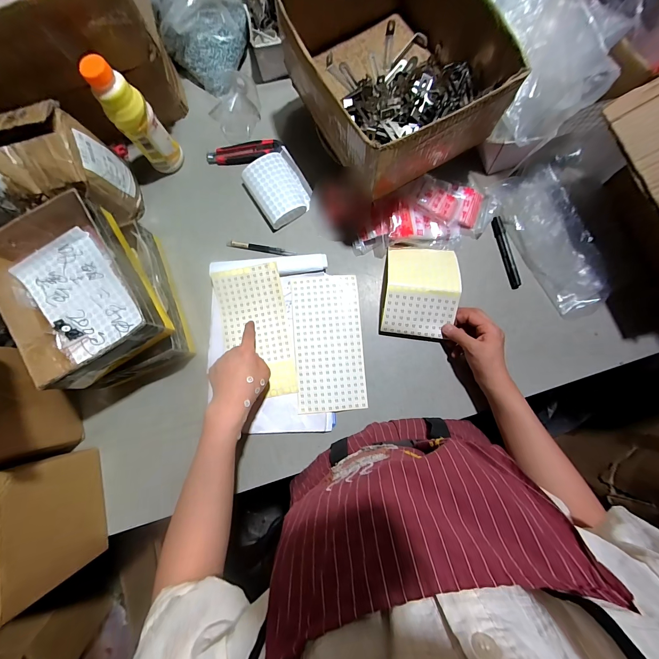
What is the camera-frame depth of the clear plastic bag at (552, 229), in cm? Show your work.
Edge pixels: (531, 170), (571, 316)
True size across the view ≈ 27.7 cm
Apparent size = √((571 - 531)² + (316 - 170)²) = 151 px
Focal length ≈ 300 px
Distance = focal length × true size / apparent size = 300 × 27.7 / 151 = 55.0 cm
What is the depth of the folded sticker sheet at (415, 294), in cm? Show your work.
Edge pixels: (420, 248), (420, 337)
True size across the view ≈ 15.4 cm
Apparent size = 337 - 248 = 89 px
Distance = focal length × true size / apparent size = 300 × 15.4 / 89 = 51.9 cm
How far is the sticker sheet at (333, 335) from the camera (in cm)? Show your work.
Edge pixels: (323, 273), (334, 412)
True size across the view ≈ 25.6 cm
Apparent size = √((334 - 323)² + (412 - 273)²) = 139 px
Distance = focal length × true size / apparent size = 300 × 25.6 / 139 = 55.3 cm
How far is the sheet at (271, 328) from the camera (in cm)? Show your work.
Edge pixels: (245, 266), (271, 397)
True size across the view ≈ 24.4 cm
Apparent size = √((271 - 245)² + (397 - 266)²) = 134 px
Distance = focal length × true size / apparent size = 300 × 24.4 / 134 = 54.6 cm
